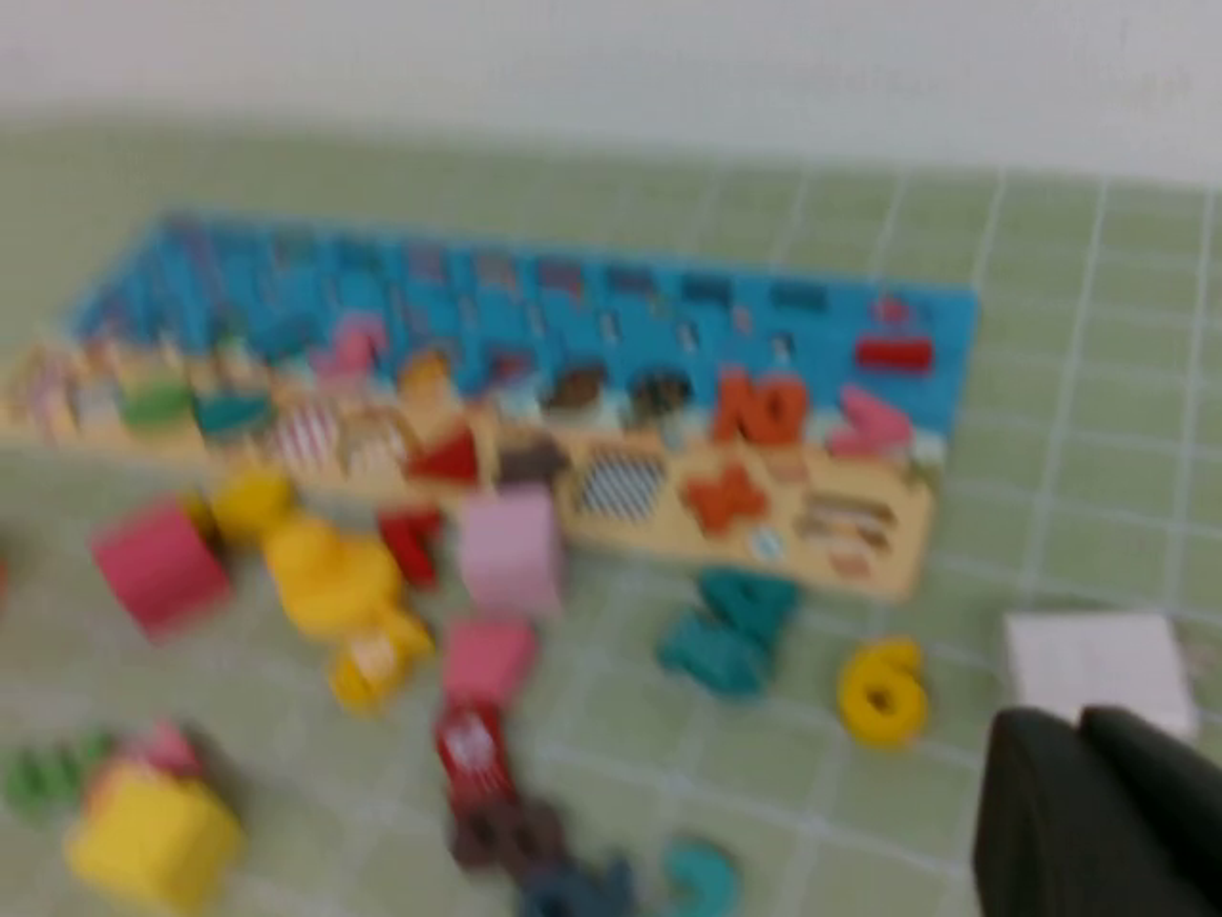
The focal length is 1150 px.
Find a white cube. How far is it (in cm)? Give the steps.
Position in the image: (1098, 661)
Edge pixels: (1010, 674), (1185, 677)
Apparent span = √((1185 − 1010)² + (677 − 674)²) = 175 px
Real span ≈ 5.5 cm
Distance = focal length × real span ÷ apparent span = 1150 × 5.5 ÷ 175 = 36.1 cm
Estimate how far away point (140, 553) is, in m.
0.463
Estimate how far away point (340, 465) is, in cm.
52.3
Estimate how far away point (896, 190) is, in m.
0.610
